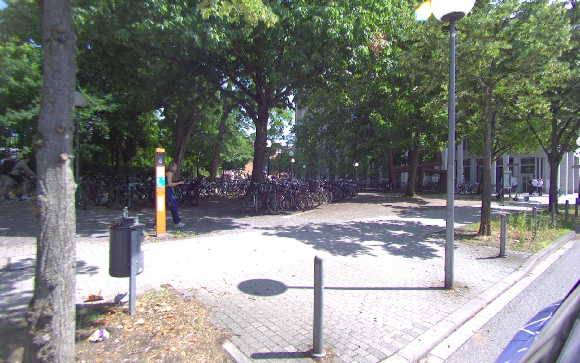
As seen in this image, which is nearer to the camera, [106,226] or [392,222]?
[106,226]

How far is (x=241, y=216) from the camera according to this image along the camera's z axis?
994 cm

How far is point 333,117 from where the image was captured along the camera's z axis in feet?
114

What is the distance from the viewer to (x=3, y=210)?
978 centimetres

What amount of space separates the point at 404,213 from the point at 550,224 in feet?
14.0

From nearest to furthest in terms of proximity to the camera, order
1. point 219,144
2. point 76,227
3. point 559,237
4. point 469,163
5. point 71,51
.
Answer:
1. point 71,51
2. point 76,227
3. point 559,237
4. point 219,144
5. point 469,163

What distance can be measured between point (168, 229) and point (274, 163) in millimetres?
63638

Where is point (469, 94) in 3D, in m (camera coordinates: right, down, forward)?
(4.75, -2.21, 8.20)

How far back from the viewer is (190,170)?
40.6 metres

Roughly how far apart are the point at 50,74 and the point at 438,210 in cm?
1398

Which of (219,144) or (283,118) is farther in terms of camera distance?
(283,118)

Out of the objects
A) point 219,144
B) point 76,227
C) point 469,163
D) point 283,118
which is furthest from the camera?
point 469,163

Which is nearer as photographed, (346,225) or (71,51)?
(71,51)

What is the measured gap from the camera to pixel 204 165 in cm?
3822

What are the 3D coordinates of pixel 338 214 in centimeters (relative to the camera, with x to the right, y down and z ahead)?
(176, 113, 1120)

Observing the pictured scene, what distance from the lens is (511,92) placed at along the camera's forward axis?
8.94 m

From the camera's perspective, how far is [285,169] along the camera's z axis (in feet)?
226

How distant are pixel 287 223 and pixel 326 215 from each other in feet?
7.88

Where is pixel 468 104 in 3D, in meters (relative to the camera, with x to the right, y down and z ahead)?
(5.13, -2.13, 8.91)

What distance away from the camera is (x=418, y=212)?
1225 centimetres

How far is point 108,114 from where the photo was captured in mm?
18841

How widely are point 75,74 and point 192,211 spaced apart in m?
8.95

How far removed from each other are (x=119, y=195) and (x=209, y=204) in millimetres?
3534
